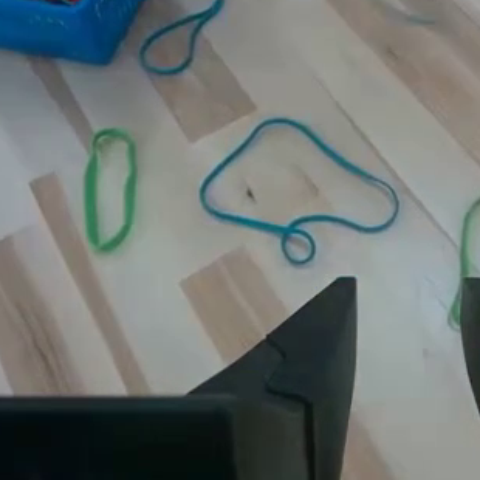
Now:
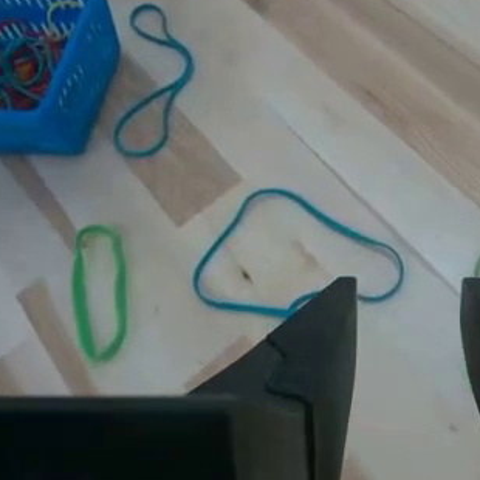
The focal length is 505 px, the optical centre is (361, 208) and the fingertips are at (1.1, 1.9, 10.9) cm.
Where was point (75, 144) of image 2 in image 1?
[103, 54]
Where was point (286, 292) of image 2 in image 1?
[286, 212]
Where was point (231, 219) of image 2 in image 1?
[242, 141]
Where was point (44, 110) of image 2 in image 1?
[81, 10]
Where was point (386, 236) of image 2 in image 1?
[385, 174]
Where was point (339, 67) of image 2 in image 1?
[362, 21]
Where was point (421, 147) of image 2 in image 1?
[429, 102]
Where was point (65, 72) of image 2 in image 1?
out of view
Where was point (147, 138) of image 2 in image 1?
[172, 59]
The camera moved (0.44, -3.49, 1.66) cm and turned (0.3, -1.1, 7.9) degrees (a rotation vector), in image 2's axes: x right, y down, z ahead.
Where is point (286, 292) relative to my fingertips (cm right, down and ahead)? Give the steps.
In image 1: (286, 212)
Lens distortion: small
Without the rotation = (286, 212) rotated by (-0.3, 1.1, -7.9) degrees = (297, 224)
Parallax in y = 224 − 292 = -68 px
Pixels from centre = 224 − 208 = 16 px
Depth = (focal length × move down − pixels from centre × move ahead) / parallax = (505 × (-3.49) − 16 × 1.66) / (-68) = (-1762.45 − 26.56) / (-68) = -1789.01 / (-68) = 26.3 cm
Right of the camera = (x − centre x) × depth / focal length = (286 − 361) × 26.3 / 505 = -3.9 cm
Down from the camera = (y − centre y) × depth / focal length = (292 − 208) × 26.3 / 505 = 4.4 cm
Offset = (right, down, depth) − fingertips = (-3.9, 4.4, 26.3) − (1.1, 1.9, 10.9) = (-5.0, 2.5, 15.4) cm
Between the fingers? no
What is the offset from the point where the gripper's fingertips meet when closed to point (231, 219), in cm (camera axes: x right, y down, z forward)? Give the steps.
In image 1: (242, 141)
Lens distortion: small
Without the rotation = (242, 141) rotated by (-0.3, 1.1, -7.9) degrees = (244, 160)
Parallax in y = 160 − 219 = -59 px
Pixels from centre = 160 − 208 = -48 px
Depth = (focal length × move down − pixels from centre × move ahead) / parallax = (505 × (-3.49) − (-48) × 1.66) / (-59) = (-1762.45 − (-79.68)) / (-59) = -1682.77 / (-59) = 28.5 cm
Right of the camera = (x − centre x) × depth / focal length = (231 − 361) × 28.5 / 505 = -7.3 cm
Down from the camera = (y − centre y) × depth / focal length = (219 − 208) × 28.5 / 505 = 0.6 cm
Offset = (right, down, depth) − fingertips = (-7.3, 0.6, 28.5) − (1.1, 1.9, 10.9) = (-8.4, -1.3, 17.6) cm
Between the fingers? no
